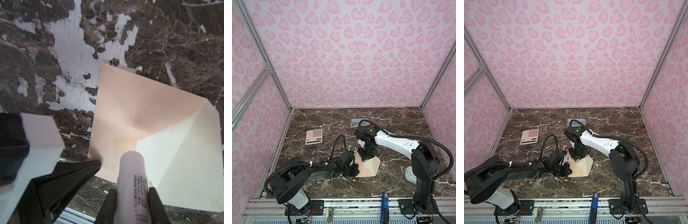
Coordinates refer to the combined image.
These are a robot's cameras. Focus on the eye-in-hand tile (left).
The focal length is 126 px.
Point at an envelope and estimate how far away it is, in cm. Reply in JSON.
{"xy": [127, 108], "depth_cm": 14.7}
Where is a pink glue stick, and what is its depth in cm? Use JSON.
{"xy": [131, 174], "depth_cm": 9.4}
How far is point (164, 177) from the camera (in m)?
0.178
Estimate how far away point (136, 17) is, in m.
0.114
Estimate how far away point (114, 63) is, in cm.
13.2
